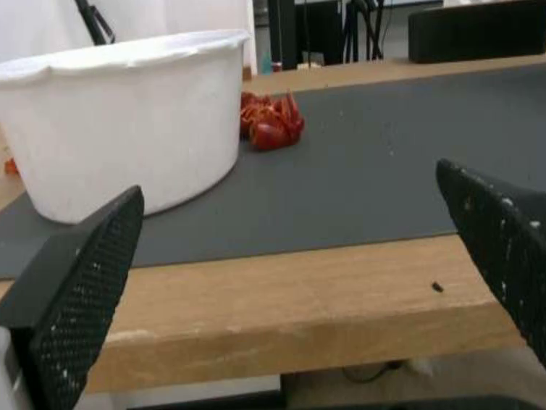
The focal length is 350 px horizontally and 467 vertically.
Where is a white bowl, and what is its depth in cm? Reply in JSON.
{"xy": [121, 122], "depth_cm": 23.3}
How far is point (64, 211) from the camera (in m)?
0.262
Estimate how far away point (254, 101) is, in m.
0.420
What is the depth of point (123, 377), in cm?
17.1
